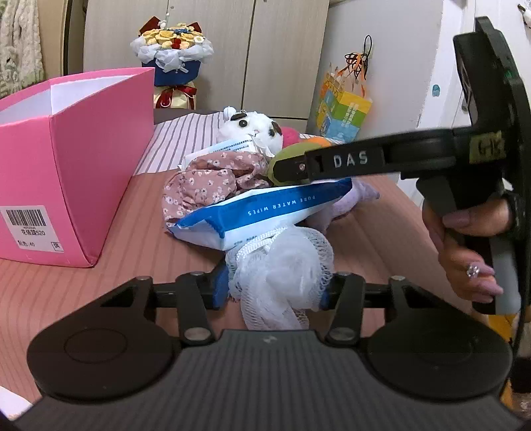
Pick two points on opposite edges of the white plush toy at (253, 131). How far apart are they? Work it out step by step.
True size ≈ 6.7 cm
Endpoints: (224, 123), (283, 140)
Size in pixels = √((283 − 224)² + (140 − 123)²) = 61 px
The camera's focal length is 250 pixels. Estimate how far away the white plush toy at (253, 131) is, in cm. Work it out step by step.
Distance from the camera = focal length × true size / size in pixels = 250 × 6.7 / 61 = 27.5 cm
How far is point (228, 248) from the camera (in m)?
0.133
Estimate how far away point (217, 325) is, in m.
0.129
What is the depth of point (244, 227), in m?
0.133
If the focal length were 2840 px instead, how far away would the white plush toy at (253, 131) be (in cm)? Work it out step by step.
Distance from the camera = focal length × true size / size in pixels = 2840 × 6.7 / 61 = 311.9 cm
